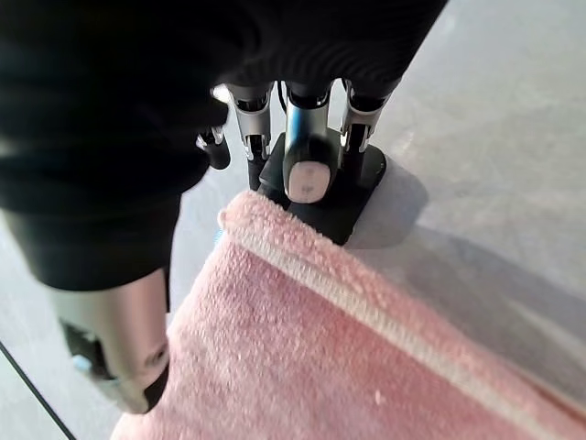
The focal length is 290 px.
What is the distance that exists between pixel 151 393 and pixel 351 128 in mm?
121

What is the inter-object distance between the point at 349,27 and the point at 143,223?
0.210ft

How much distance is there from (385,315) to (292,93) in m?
0.098

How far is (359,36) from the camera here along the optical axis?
70mm

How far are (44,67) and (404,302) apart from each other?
137mm

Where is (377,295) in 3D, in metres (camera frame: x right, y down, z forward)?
(0.044, 0.027, 0.129)

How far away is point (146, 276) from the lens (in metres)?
0.069

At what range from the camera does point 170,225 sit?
67 mm

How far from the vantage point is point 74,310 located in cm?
6.7

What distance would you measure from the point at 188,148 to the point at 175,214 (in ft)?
0.049

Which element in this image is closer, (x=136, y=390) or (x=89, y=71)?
(x=89, y=71)

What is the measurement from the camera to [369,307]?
128 mm

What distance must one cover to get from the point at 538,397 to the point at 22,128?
176 mm

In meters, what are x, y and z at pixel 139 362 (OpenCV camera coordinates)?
(-0.037, 0.034, 0.078)

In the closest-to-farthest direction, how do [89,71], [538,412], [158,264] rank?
[89,71]
[158,264]
[538,412]

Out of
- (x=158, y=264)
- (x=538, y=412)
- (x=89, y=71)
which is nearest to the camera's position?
(x=89, y=71)

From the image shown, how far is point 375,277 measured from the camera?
0.430 ft

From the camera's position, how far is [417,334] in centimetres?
12.5

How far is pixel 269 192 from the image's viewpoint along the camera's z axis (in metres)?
0.141

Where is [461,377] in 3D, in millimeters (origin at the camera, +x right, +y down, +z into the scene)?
(70, 55, 111)

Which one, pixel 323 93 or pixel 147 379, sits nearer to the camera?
pixel 147 379

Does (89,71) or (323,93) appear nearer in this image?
(89,71)

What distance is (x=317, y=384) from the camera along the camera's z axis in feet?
0.420
